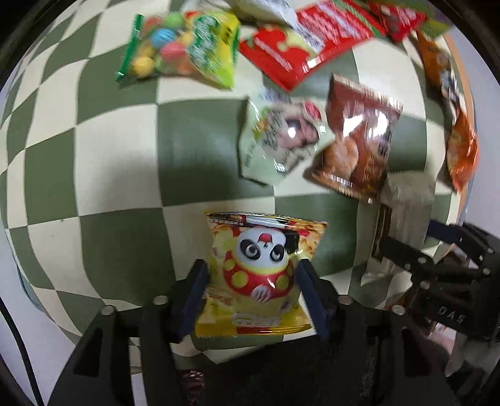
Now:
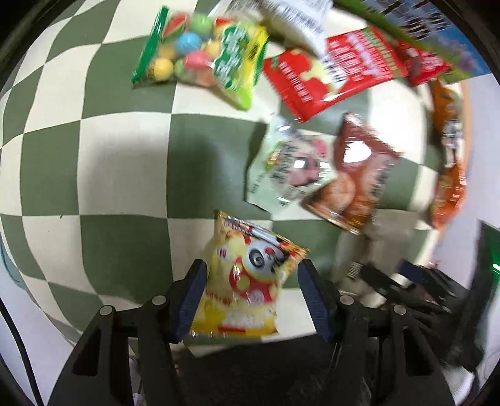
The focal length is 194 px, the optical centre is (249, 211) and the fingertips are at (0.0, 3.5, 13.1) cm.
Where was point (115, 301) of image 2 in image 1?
[118, 303]
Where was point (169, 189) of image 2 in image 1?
[161, 176]
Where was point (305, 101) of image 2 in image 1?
[288, 71]
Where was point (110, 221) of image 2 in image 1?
[108, 219]
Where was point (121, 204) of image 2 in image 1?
[117, 200]
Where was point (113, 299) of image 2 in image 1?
[117, 302]
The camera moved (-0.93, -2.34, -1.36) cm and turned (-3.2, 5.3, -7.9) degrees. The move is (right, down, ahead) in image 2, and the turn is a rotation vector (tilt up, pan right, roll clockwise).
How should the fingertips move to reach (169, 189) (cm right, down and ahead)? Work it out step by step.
Same point in image 1: (161, 176)
Lens distortion: small
Corrected for the turn = (161, 176) rotated by (3.2, -5.3, 7.9) degrees = (144, 149)
Parallax in y = 149 - 189 = -40 px
Pixels from centre = 149 - 211 = -62 px
Depth = (focal length * move down - pixels from centre * move ahead) / parallax = (194 * (-2.34) - (-62) * (-1.36)) / (-40) = (-453.96 - 84.32) / (-40) = -538.28 / (-40) = 13.5 cm
Right of the camera: about -5.9 cm
Down from the camera: about -1.6 cm
Offset = (right, down, depth) - fingertips = (-5.9, -1.6, 13.5) - (0.0, 3.5, 13.1) = (-5.9, -5.1, 0.4) cm
Between the fingers? no
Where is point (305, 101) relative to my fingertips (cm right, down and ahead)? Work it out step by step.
Same point in image 1: (288, 71)
Lens distortion: too large to triangulate
Depth: about 11.9 cm
Right of the camera: about 4.0 cm
Down from the camera: about -7.9 cm
Offset = (right, down, depth) - fingertips = (4.0, -7.9, 11.9) - (0.0, 3.5, 13.1) = (4.0, -11.4, -1.2) cm
Between the fingers? no
